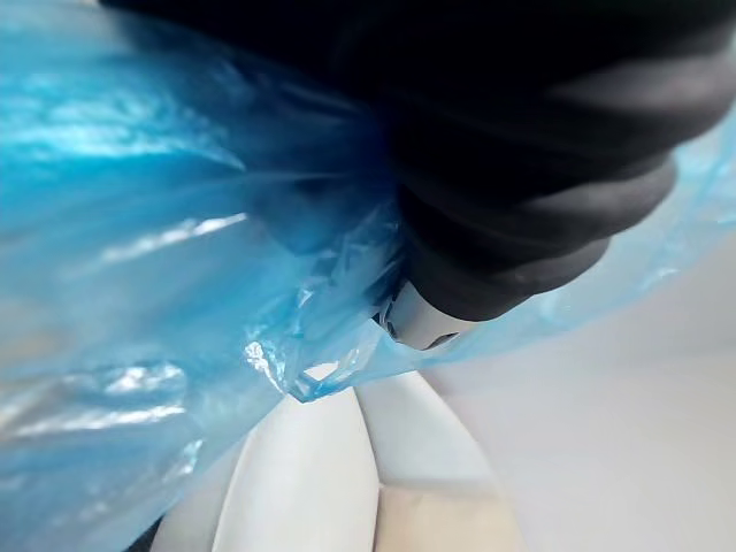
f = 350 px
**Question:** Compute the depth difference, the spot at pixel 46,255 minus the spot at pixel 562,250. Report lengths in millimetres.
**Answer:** About 27 millimeters

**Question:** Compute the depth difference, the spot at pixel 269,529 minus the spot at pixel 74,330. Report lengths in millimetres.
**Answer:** About 397 millimeters

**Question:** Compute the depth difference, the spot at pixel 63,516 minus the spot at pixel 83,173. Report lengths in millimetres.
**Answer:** About 25 millimeters

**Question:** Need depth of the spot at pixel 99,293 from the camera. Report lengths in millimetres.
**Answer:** About 108 millimeters

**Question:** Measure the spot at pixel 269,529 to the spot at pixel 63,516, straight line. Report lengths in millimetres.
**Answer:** About 475 millimeters

